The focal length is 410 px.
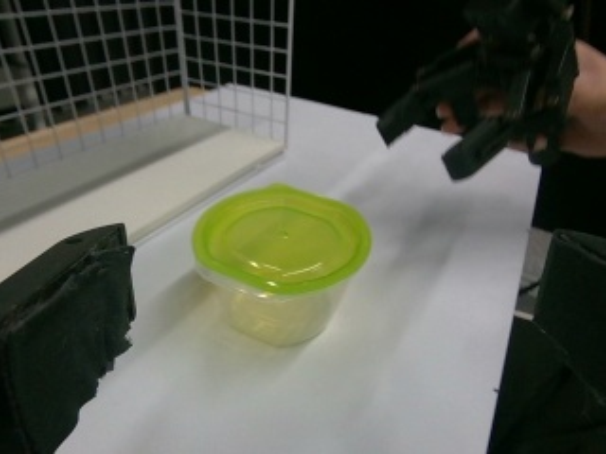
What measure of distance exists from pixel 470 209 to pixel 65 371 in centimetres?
40.4

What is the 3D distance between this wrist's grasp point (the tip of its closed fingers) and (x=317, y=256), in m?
0.128

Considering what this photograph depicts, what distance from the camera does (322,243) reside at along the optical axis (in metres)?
0.252

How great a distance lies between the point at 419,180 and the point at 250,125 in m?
0.235

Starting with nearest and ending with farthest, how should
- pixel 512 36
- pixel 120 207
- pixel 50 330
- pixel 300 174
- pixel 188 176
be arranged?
pixel 50 330, pixel 512 36, pixel 120 207, pixel 188 176, pixel 300 174

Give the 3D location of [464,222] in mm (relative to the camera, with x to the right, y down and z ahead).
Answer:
(152, -5, 390)

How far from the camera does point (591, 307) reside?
7.7 cm

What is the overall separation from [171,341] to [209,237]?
0.227 ft

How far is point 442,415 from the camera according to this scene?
222 mm

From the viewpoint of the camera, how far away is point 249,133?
499mm

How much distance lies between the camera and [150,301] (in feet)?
0.907

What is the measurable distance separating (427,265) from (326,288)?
0.145m

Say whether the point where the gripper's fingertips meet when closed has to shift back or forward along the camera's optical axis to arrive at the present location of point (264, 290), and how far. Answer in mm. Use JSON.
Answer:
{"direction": "forward", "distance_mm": 96}

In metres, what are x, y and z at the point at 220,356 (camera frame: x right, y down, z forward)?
(-0.049, 0.077, 0.244)

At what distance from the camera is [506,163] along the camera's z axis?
1.681 ft

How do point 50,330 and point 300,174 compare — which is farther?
point 300,174

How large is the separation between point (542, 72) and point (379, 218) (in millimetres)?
171

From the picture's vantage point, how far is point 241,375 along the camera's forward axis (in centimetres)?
23.3

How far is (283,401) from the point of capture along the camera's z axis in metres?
0.222

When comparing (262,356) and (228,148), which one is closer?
(262,356)

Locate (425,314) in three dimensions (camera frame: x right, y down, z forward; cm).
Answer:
(8.4, 6.1, 28.5)

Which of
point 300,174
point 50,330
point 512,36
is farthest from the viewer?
point 300,174

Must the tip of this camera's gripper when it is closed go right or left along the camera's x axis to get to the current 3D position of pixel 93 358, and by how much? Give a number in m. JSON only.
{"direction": "left", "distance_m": 0.046}

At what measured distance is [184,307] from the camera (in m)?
0.274

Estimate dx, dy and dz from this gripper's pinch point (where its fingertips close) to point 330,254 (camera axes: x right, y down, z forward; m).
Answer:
(0.008, 0.009, 0.129)

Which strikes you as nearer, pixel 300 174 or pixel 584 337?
pixel 584 337

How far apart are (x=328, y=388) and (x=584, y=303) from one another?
174mm
